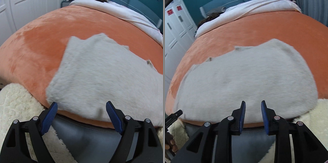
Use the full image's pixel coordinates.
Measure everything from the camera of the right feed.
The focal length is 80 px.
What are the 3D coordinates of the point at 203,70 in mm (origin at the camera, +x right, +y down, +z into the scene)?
(-177, -45, 283)

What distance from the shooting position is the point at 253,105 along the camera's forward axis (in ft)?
0.483

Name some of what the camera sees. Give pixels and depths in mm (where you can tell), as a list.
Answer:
- light grey knitted sweater [247,80]: 193 mm
- orange plush bed cover [296,32]: 286 mm
- cream fleece jacket [318,120]

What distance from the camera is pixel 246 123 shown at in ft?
0.458

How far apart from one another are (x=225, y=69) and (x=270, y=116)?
20.2cm

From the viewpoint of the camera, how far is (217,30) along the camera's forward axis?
0.666 m

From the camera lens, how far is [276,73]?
0.174 m

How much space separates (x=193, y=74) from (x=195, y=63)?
5.70 inches

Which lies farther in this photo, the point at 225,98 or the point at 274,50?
the point at 274,50

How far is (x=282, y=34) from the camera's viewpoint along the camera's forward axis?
295mm

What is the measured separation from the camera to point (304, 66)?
15.0cm

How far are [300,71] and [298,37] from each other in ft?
0.763

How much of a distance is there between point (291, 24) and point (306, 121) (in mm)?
584

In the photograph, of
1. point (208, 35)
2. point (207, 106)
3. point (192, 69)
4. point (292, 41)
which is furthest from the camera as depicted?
point (208, 35)

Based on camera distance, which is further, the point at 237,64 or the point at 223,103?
the point at 237,64

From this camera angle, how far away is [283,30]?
32.1 centimetres

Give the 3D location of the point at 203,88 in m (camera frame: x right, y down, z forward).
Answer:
(-0.141, 0.020, 0.229)

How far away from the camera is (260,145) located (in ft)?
0.427
